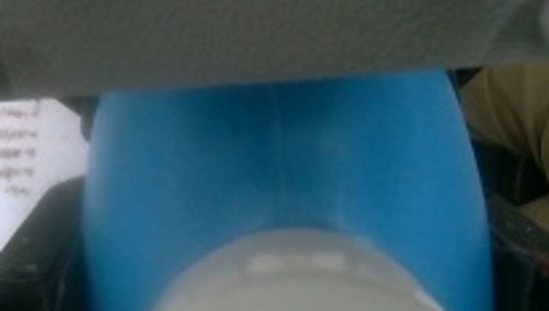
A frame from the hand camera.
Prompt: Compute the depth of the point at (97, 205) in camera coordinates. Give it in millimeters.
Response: 81 millimeters

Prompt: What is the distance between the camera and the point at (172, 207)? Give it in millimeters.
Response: 73 millimeters

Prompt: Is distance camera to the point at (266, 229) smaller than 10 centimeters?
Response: Yes

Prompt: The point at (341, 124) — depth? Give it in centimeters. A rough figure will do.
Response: 7 centimeters

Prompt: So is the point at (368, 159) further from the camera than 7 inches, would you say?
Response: No

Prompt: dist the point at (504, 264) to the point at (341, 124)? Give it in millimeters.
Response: 31 millimeters

